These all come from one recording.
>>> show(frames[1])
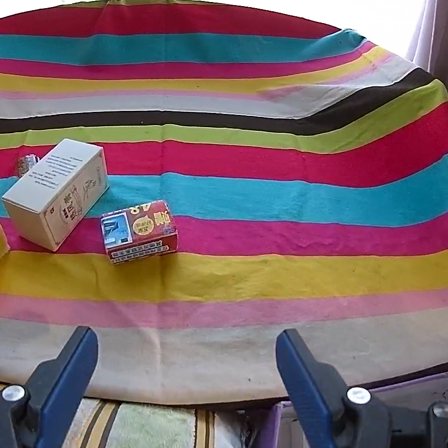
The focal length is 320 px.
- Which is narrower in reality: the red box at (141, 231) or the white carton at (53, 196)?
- The red box.
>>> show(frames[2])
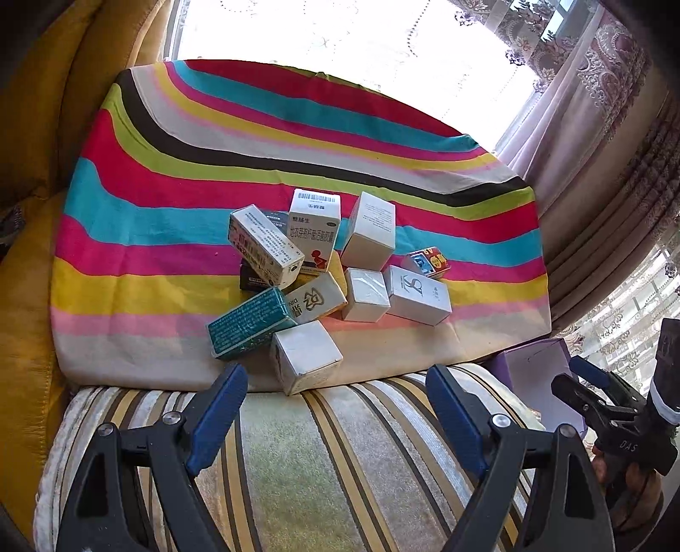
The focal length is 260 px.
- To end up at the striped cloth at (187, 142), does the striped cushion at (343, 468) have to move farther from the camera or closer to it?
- Farther.
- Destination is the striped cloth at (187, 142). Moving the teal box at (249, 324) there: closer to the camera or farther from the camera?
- Farther.
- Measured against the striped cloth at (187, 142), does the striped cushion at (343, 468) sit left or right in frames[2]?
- Right.
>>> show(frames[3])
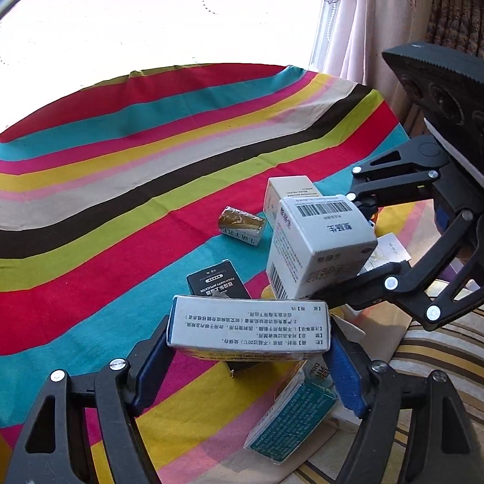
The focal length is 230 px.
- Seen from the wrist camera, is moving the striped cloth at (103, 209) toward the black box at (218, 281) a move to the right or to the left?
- Right.
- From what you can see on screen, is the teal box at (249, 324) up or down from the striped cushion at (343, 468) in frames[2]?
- Up.
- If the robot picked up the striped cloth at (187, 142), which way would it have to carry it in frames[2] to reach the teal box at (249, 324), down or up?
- Down.
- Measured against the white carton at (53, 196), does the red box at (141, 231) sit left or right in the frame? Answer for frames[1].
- Right.
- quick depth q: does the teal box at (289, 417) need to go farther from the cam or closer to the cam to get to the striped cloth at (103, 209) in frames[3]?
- Farther.
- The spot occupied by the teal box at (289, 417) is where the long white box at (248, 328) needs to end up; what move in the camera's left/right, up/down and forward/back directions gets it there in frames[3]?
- 2.6 centimetres to the right, 7.0 centimetres down, 2.1 centimetres forward.
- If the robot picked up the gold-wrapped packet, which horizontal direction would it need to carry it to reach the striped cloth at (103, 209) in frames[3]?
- Left.
